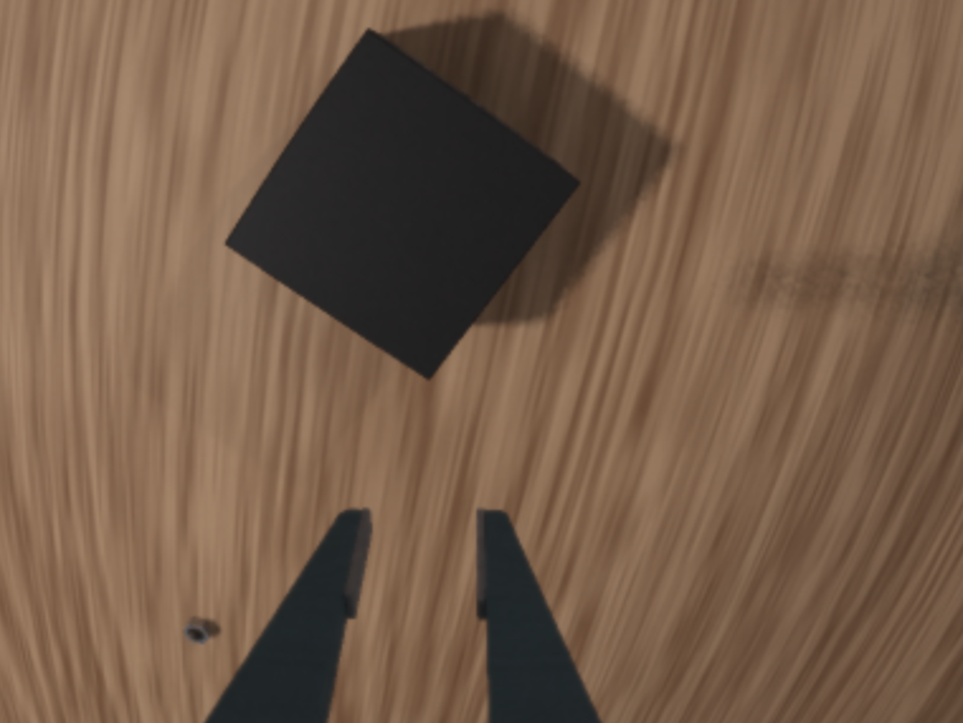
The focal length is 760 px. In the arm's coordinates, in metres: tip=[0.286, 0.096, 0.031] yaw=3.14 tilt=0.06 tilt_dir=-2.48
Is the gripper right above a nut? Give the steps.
Nut: pixel (198, 635)
Where the gripper would land: (429, 354)
Offset right in the image ≈ -0.099 m
Offset up in the image ≈ -0.133 m
Image right, in the arm's axes = (cos(yaw), sin(yaw)) = (cos(3.14), sin(3.14)) = (-1.000, 0.002)
Image up, in the arm's axes = (-sin(yaw), cos(yaw)) = (-0.002, -1.000)
Move = offset right · image right + offset up · image up = -0.099 · (-1.000, 0.002) + (-0.133) · (-0.002, -1.000) = (0.099, 0.133) m
Goal = tip + move = (0.286, 0.096) + (0.099, 0.133) = (0.385, 0.229) m
Length of the move = √(0.099² + 0.133²) = 0.166 m
Lined up (within 0.02 m)? 0.166 ≥ 0.02, so no
